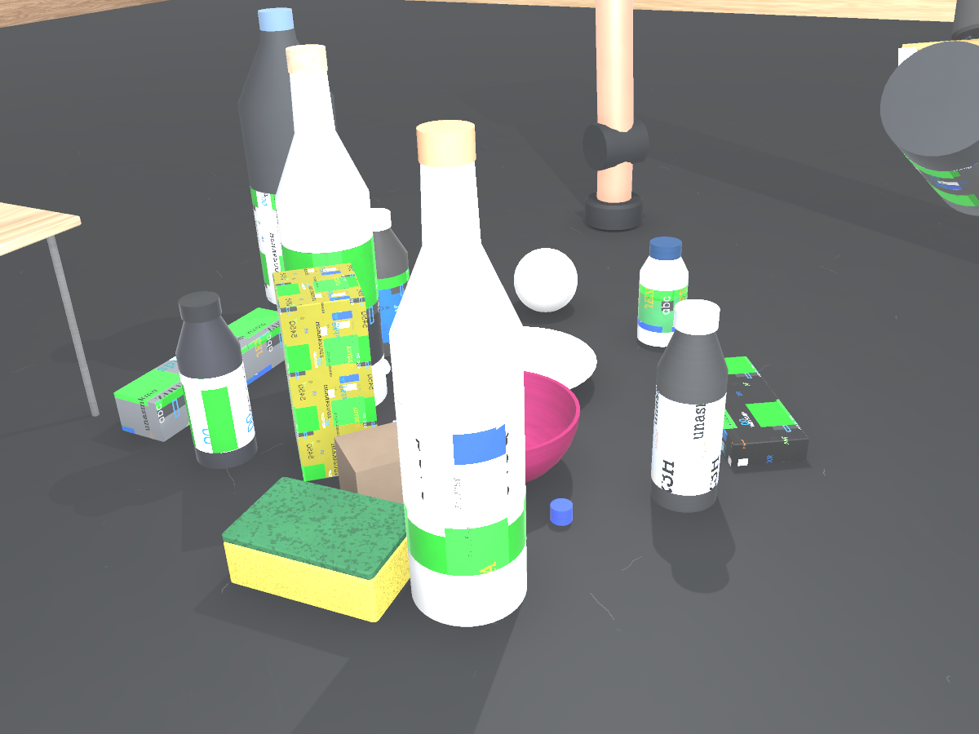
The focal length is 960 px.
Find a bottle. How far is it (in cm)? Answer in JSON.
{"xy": [214, 384], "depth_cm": 72.9}
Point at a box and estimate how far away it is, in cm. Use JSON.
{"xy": [325, 360], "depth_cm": 70.2}
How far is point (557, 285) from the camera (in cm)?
97.3
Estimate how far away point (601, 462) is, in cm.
75.5
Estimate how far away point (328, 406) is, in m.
0.72
